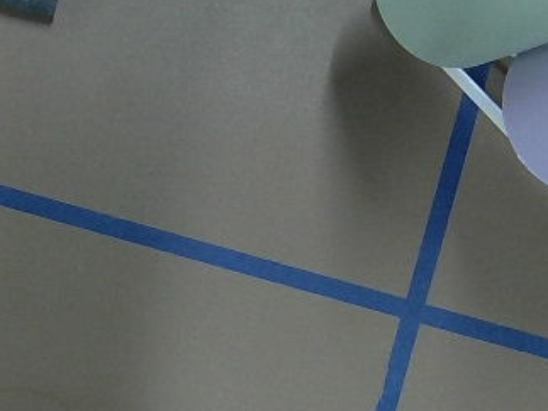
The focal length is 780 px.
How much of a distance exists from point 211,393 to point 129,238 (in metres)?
0.087

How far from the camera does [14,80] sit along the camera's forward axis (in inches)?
15.26

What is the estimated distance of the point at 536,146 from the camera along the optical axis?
331 millimetres

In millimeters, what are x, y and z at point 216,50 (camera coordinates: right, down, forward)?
(-29, -78, 398)

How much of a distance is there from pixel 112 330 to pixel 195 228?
0.215ft

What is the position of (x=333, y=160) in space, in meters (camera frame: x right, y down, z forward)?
(0.029, -0.023, 0.399)

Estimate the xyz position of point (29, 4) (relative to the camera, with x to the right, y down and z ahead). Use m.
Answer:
(-0.121, -0.100, 0.385)

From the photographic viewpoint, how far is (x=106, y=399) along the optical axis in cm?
38.0

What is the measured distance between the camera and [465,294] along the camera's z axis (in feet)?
1.314

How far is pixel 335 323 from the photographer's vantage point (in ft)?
1.291

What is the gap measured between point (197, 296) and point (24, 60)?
0.484 feet

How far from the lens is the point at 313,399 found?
390 mm

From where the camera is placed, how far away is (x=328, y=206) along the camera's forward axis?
39.7 centimetres

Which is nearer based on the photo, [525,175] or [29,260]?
[29,260]

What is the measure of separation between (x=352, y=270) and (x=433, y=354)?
0.058m

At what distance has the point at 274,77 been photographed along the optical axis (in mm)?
400

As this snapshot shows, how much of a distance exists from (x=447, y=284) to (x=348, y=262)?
0.165 feet

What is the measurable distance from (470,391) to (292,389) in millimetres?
88

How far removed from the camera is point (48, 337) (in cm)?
38.0
